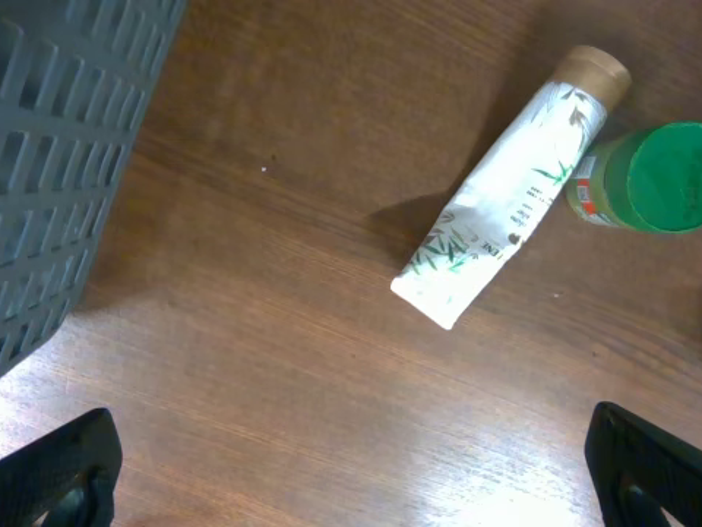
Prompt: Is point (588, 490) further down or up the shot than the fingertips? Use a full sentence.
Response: Point (588, 490) is further down in the shot.

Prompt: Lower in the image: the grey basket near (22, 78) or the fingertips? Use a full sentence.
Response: The fingertips are lower in the image.

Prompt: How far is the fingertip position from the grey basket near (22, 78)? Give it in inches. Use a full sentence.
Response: Measured at the fingertips, my distance to the grey basket is 7.2 inches.

